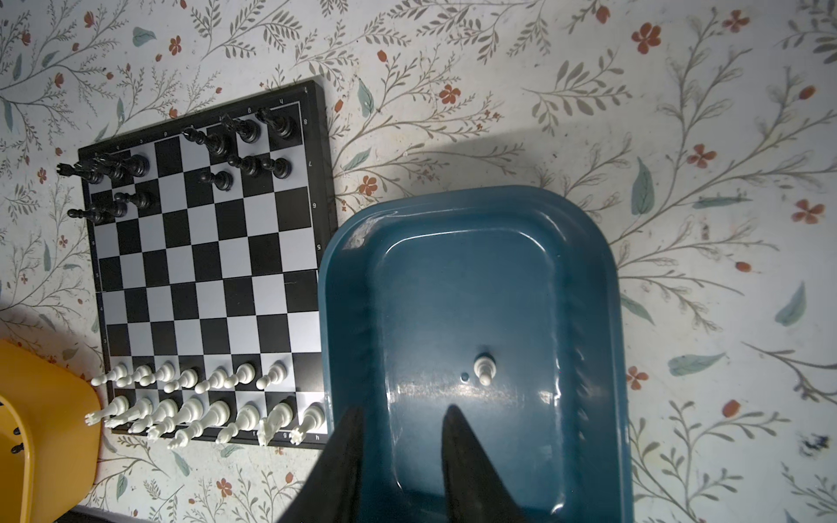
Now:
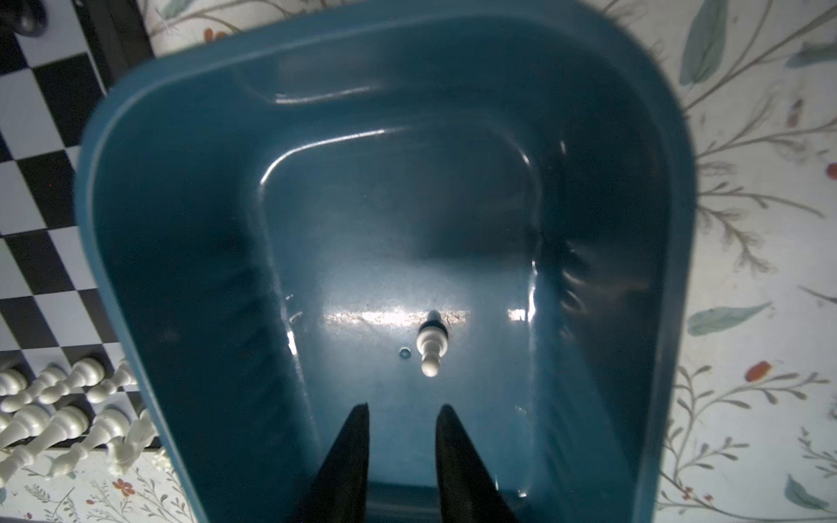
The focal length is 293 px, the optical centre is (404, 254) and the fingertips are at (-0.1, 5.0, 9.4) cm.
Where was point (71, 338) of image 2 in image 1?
[240, 348]
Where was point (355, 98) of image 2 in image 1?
[447, 216]
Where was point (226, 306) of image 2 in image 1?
[357, 328]
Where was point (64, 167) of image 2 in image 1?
[275, 242]
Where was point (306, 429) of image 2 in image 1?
[386, 436]
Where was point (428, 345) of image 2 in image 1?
[482, 367]
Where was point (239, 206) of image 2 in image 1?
[369, 268]
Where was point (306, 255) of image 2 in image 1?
[404, 302]
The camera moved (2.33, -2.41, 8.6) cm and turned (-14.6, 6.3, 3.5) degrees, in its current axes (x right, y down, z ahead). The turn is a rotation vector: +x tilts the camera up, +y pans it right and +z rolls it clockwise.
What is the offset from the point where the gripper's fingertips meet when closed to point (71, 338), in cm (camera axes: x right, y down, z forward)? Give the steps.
In image 1: (240, 348)
Lens distortion: small
With the camera's turn undone = (240, 348) rotated by (14.6, -6.3, -3.5) degrees = (209, 285)
Parallax in x = 209 - 71 = 138 px
Pixels from centre = 209 - 404 = -195 px
Depth = (focal length × move right - pixels from centre × move ahead) / parallax = (293 × 2.33 - (-195) × 8.6) / 138 = (682.69 - (-1677)) / 138 = 2359.69 / 138 = 17.1 cm
Right of the camera ≈ -19.5 cm
Down from the camera ≈ 4.6 cm
From the fingertips = (right, down, depth) - fingertips = (-19.5, 4.6, 17.1) - (-0.1, 5.0, 9.4) = (-19.4, -0.4, 7.7) cm
Would the fingertips close on that exact spot? no
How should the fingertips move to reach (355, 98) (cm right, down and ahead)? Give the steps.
In image 1: (447, 216)
Lens distortion: small
With the camera's turn undone = (447, 216) rotated by (14.6, -6.3, -3.5) degrees = (411, 135)
Parallax in x = 411 - 355 = 56 px
Pixels from centre = 411 - 404 = 7 px
Depth = (focal length × move right - pixels from centre × move ahead) / parallax = (293 × 2.33 - 7 × 8.6) / 56 = (682.69 - 60.2) / 56 = 622.49 / 56 = 11.1 cm
Right of the camera ≈ -1.9 cm
Down from the camera ≈ -5.5 cm
From the fingertips = (right, down, depth) - fingertips = (-1.9, -5.5, 11.1) - (-0.1, 5.0, 9.4) = (-1.8, -10.5, 1.7) cm
Would the fingertips close on that exact spot? no
